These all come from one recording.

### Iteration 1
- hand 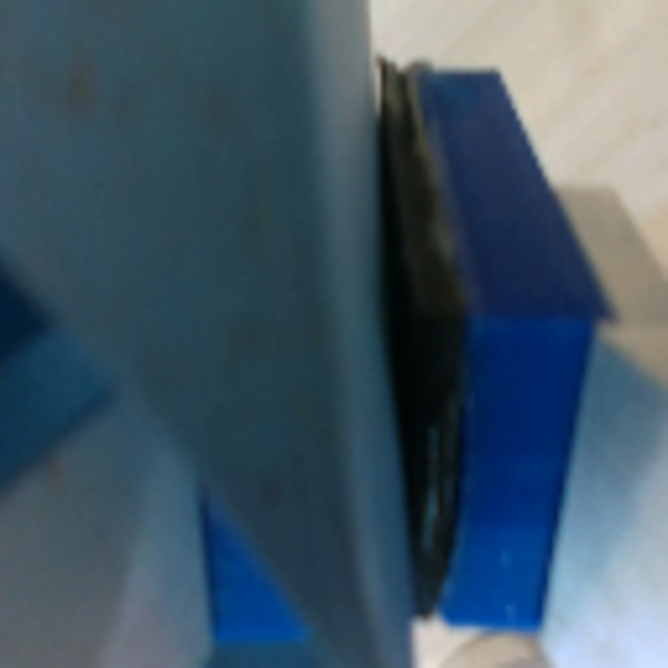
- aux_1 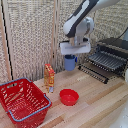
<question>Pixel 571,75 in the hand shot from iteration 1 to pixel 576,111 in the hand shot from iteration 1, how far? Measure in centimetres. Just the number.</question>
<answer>1.4</answer>

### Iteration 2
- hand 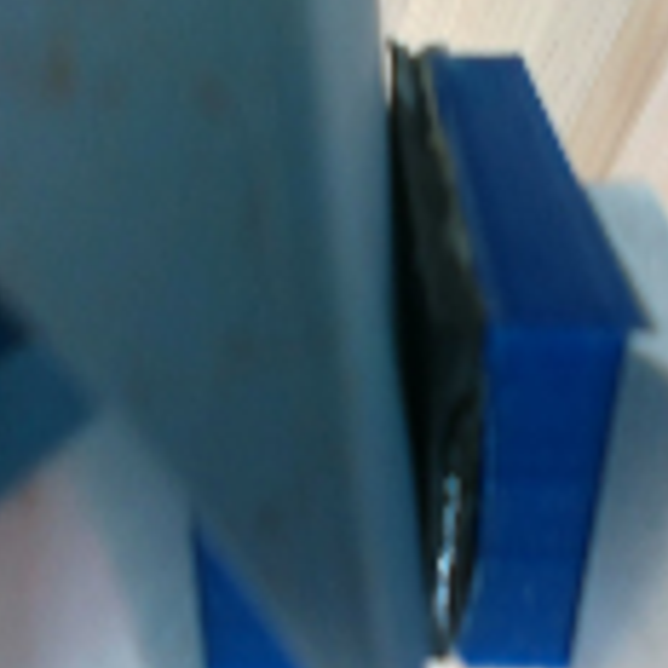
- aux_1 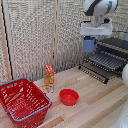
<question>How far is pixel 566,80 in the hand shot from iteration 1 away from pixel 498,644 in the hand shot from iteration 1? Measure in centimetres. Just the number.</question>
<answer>31.1</answer>
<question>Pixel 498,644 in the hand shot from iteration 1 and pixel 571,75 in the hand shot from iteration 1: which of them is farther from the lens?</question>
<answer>pixel 498,644 in the hand shot from iteration 1</answer>
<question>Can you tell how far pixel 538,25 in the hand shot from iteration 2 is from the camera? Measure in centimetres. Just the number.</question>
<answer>34.1</answer>
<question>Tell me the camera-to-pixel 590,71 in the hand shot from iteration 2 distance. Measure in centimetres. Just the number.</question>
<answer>35.4</answer>
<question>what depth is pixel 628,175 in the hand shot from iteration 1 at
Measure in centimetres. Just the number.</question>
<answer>29.6</answer>
